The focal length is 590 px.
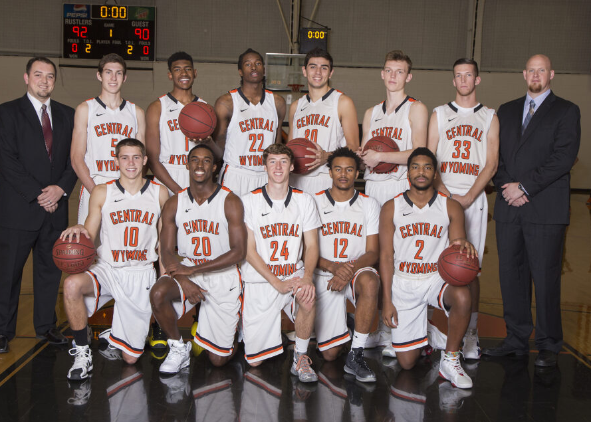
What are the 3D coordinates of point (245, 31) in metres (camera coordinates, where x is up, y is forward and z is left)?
(4.35, 14.28, 1.21)

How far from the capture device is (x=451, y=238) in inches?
145

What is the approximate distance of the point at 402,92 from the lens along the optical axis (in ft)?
13.7

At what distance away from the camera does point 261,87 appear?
14.4ft

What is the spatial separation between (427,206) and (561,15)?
12.8 metres

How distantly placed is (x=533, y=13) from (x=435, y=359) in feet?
42.1

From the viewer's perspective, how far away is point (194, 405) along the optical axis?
3059mm

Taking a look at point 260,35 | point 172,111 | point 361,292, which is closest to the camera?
point 361,292

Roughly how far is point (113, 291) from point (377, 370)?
67.3 inches

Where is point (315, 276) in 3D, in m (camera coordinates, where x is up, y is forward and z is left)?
(-0.43, 3.86, -0.13)

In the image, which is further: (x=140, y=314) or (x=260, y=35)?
(x=260, y=35)

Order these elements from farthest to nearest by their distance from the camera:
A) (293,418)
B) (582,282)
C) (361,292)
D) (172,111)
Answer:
(582,282) → (172,111) → (361,292) → (293,418)

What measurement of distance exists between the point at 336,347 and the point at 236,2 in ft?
39.4

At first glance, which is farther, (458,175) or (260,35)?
(260,35)

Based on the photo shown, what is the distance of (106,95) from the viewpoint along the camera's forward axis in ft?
13.5

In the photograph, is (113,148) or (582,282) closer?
(113,148)

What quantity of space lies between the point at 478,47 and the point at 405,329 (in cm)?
1235

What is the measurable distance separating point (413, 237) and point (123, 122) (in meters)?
2.15

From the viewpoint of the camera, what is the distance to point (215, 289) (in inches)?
147

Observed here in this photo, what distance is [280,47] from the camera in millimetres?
14380

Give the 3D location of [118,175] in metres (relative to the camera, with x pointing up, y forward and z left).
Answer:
(0.25, 4.15, 1.25)

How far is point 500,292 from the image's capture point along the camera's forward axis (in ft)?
18.7

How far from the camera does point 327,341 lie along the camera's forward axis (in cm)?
378
